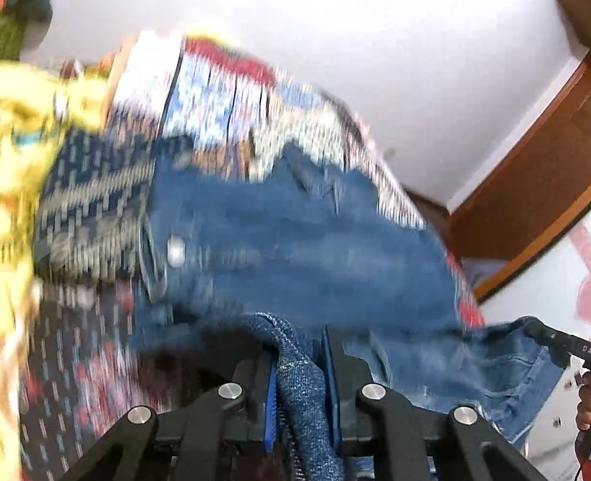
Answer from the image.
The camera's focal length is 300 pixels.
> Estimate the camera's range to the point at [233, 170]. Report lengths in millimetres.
479 mm
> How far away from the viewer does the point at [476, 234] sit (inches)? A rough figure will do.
80 in
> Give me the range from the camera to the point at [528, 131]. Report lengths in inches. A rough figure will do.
66 in
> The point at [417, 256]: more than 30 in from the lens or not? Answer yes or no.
no
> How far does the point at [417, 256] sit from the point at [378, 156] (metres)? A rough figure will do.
0.49 m
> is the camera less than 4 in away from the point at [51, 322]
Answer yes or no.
no
